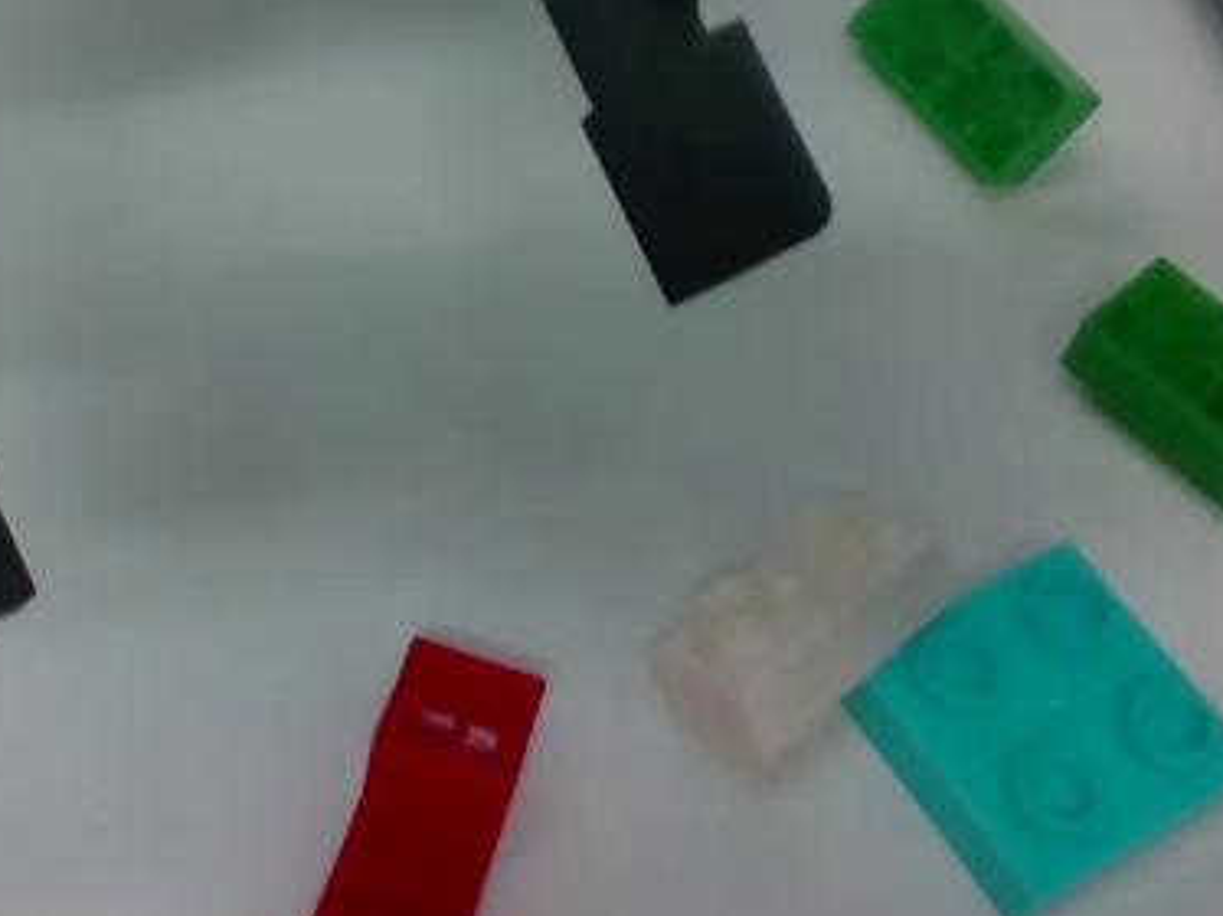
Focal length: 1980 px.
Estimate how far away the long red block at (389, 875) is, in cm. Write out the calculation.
Actual size ≈ 1.5 cm
Endpoints: (333, 859), (477, 902)
Size in pixels = sqrt((477 - 333)^2 + (902 - 859)^2) = 150 px
Distance from the camera = focal length * actual size / size in pixels = 1980 * 1.5 / 150 = 19.8 cm
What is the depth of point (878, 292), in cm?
25.6
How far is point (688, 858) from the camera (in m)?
0.21
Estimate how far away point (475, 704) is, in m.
0.21
